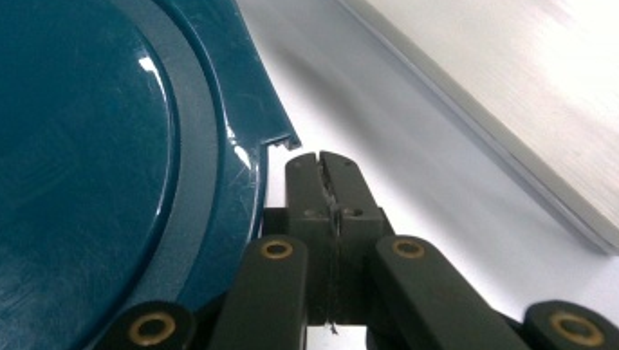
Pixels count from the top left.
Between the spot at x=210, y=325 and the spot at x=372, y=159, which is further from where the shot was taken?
the spot at x=372, y=159
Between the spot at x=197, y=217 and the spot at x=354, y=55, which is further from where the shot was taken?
the spot at x=354, y=55
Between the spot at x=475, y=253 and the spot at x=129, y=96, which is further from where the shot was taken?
the spot at x=475, y=253
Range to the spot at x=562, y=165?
158 millimetres
